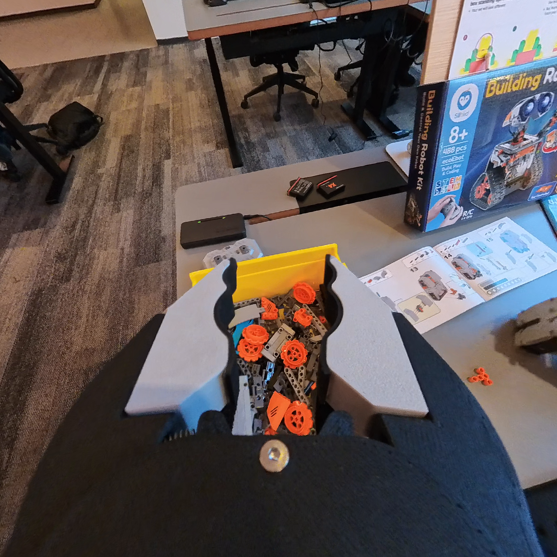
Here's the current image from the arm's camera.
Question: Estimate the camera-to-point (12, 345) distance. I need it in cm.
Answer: ~120.2 centimetres

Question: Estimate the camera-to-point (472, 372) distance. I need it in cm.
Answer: ~34.6 centimetres

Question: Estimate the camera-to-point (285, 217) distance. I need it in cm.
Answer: ~56.0 centimetres

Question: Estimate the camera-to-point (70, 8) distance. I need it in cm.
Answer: ~463.4 centimetres

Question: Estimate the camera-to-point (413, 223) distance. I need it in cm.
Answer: ~47.4 centimetres

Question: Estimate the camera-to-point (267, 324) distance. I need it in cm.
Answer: ~40.1 centimetres

